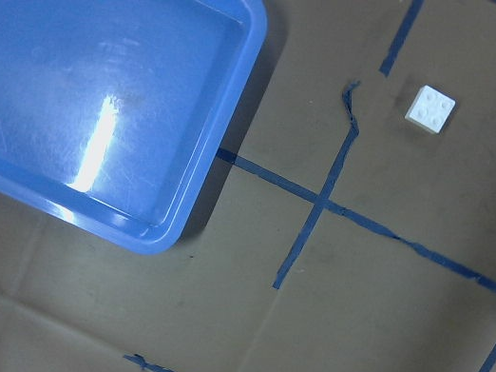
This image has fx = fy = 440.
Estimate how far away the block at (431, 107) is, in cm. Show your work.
True size ~ 3.5 cm
Endpoints: (421, 126), (440, 92)
Size in pixels = sqrt((440 - 421)**2 + (126 - 92)**2) = 39 px
Depth = focal length * true size / size in pixels = 440 * 3.5 / 39 = 39.5 cm
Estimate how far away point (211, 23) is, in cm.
41.4
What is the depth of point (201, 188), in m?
0.441
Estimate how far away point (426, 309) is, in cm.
45.8
